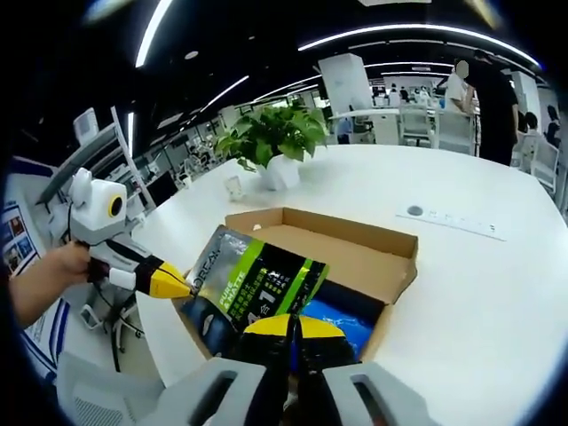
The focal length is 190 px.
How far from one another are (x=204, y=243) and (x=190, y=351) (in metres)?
0.336

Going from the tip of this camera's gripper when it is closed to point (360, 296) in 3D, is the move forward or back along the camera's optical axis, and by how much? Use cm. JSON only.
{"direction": "forward", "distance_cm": 4.9}

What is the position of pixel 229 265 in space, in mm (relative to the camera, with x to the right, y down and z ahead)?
(-61, 36, 170)

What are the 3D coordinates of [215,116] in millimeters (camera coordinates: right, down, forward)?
(-2860, -4122, 5613)

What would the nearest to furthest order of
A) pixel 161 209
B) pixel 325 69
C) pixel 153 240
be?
1. pixel 153 240
2. pixel 161 209
3. pixel 325 69

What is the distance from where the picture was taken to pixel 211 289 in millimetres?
167

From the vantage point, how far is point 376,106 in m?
4.096

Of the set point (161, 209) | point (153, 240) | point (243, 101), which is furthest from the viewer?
point (243, 101)

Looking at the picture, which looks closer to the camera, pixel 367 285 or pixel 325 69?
pixel 367 285

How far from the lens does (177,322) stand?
301mm

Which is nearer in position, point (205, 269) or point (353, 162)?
point (205, 269)

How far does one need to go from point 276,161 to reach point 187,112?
20.805 feet

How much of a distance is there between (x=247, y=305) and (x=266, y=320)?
0.047 metres

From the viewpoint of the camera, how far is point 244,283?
15.1 cm

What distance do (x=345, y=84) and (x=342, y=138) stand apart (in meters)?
2.078

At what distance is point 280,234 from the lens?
1.236 ft

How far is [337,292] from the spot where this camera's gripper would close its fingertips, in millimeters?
83

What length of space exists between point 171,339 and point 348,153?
959 millimetres

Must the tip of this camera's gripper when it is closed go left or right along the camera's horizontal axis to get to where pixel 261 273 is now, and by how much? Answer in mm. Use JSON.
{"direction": "left", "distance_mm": 36}

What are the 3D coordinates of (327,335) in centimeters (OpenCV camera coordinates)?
(1.8, 5.5, 8.4)

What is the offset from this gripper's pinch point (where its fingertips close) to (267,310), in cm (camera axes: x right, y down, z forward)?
(-2.9, 0.4, -0.1)

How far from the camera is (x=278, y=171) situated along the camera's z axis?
0.618 meters

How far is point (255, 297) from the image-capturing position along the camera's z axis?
13.8cm

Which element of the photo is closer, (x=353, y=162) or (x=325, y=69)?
(x=353, y=162)

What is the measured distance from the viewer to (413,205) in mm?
389

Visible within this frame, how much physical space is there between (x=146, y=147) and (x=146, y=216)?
5881 millimetres

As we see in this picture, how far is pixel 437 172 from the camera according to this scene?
1.566 ft
